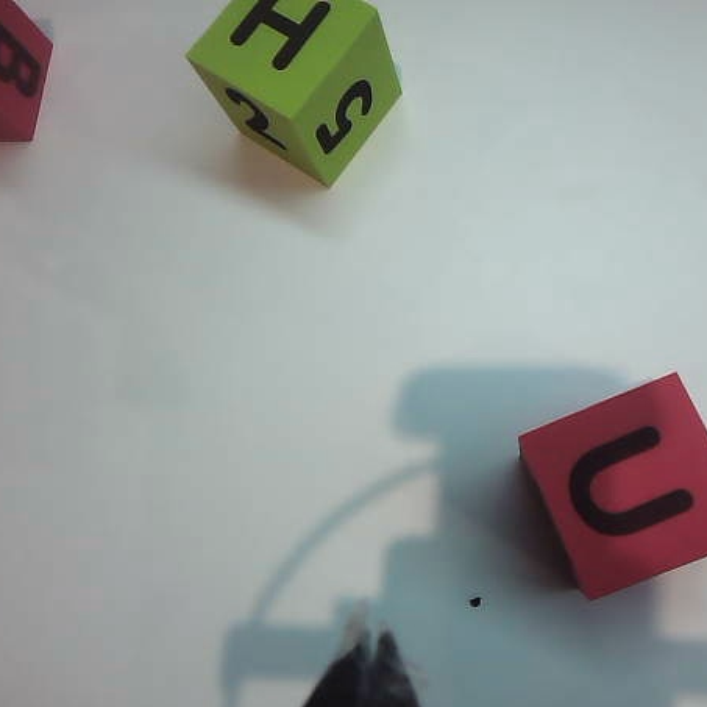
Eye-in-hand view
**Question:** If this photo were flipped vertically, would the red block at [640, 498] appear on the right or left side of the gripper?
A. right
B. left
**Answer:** A.

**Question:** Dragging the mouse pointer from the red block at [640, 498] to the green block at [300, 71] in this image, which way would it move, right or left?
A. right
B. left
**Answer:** B.

